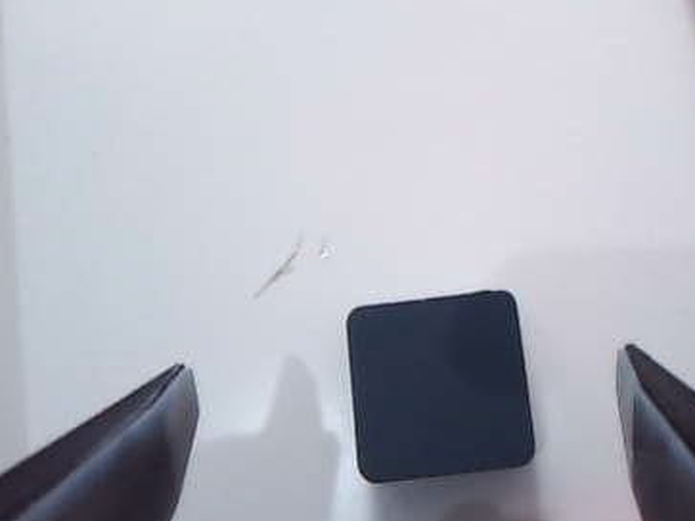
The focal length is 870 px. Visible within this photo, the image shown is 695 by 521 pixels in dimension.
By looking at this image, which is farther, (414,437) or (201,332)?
(201,332)

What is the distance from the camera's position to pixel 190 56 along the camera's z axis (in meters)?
0.193

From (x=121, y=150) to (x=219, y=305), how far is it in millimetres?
41

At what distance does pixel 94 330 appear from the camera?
0.186 meters

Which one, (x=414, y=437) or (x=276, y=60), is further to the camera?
(x=276, y=60)

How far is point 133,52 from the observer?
0.644ft

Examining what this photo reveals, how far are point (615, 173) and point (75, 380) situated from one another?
11.6 cm

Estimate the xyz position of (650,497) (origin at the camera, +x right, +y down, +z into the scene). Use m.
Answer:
(0.035, 0.027, 0.099)

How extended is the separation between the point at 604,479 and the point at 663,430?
2.89 inches

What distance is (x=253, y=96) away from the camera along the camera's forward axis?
0.188 metres

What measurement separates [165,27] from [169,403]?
4.39 inches

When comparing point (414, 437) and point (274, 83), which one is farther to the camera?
point (274, 83)

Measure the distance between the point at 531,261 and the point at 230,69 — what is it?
0.251ft

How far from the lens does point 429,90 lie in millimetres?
180

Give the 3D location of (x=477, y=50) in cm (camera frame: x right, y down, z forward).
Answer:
(2.7, -4.4, 17.9)

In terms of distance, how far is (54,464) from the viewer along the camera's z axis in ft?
0.306

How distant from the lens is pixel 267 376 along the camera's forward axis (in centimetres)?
17.7

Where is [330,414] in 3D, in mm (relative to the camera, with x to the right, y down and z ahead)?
(-3, 30, 174)

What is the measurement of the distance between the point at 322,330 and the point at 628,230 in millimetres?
64

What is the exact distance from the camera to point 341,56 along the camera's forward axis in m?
0.185

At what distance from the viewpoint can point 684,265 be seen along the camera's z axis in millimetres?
163
